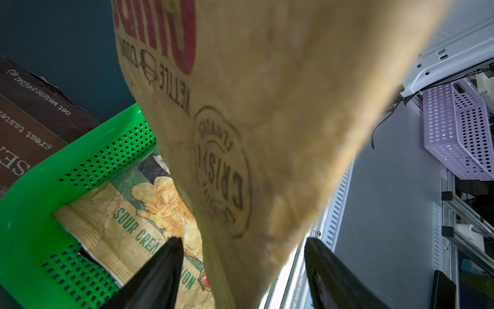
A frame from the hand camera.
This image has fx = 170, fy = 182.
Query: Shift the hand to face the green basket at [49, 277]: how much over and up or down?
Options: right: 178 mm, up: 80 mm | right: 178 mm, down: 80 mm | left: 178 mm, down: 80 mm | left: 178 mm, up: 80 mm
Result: left: 178 mm, down: 80 mm
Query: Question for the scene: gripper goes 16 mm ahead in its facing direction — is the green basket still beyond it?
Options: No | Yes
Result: Yes
